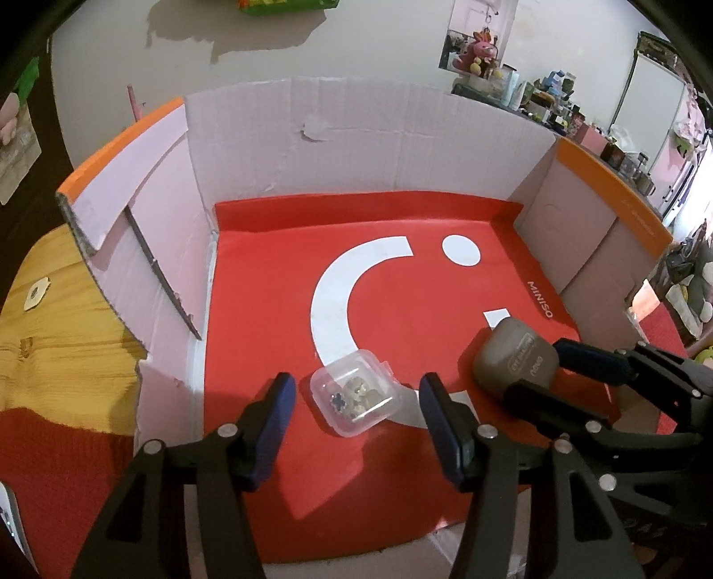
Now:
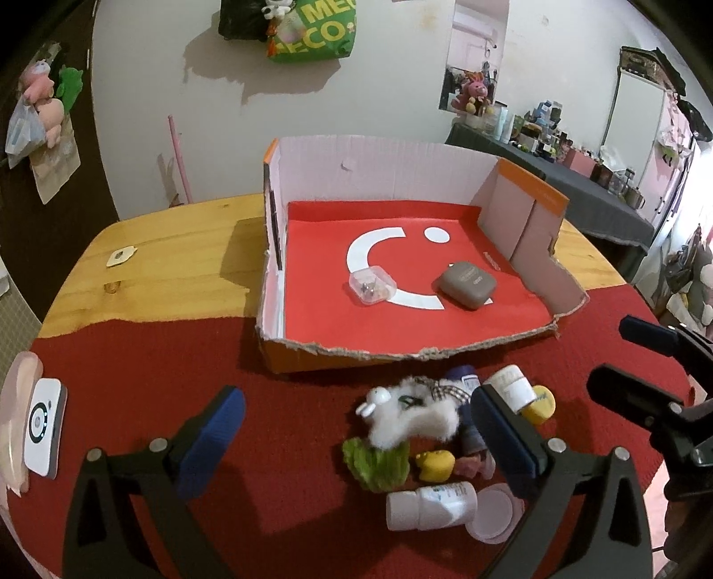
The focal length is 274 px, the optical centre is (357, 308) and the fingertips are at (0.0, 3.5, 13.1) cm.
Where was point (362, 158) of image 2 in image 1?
[340, 118]
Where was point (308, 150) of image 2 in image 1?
[241, 108]
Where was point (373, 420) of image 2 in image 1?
out of view
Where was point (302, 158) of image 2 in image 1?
[232, 123]
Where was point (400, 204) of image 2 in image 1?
[404, 197]
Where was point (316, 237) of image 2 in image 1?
[262, 263]
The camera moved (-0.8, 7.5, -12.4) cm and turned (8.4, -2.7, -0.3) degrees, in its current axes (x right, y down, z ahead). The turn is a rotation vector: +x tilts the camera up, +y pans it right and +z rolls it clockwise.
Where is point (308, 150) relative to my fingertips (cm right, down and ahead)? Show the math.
In image 1: (241, 108)
Lens distortion: too large to triangulate
Depth ≈ 25.6 cm
Right of the camera ≈ -5.3 cm
Down from the camera ≈ -17.0 cm
From the fingertips = (right, down, depth) − fingertips = (-5.3, -17.0, 25.6) − (0.0, 3.5, 13.1) = (-5.3, -20.5, 12.5) cm
Would closing now pinch that exact spot? no
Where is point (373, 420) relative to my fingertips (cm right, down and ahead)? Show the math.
In image 1: out of view, so can't triangulate
Depth ≈ 14.7 cm
Right of the camera ≈ 0.9 cm
Down from the camera ≈ 6.4 cm
From the fingertips = (right, down, depth) − fingertips = (0.9, 6.4, 14.7) − (0.0, 3.5, 13.1) = (0.9, 2.9, 1.6) cm
Would closing now pinch that exact spot? no
